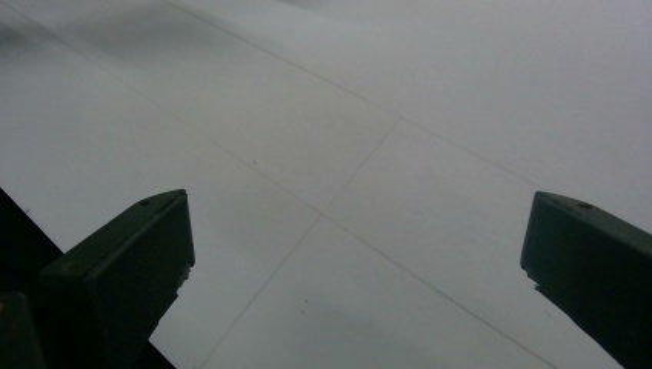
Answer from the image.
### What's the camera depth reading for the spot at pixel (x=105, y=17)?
31 cm

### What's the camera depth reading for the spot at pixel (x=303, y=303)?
18 cm

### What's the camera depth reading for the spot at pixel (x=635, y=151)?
21 cm

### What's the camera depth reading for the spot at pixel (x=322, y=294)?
18 cm

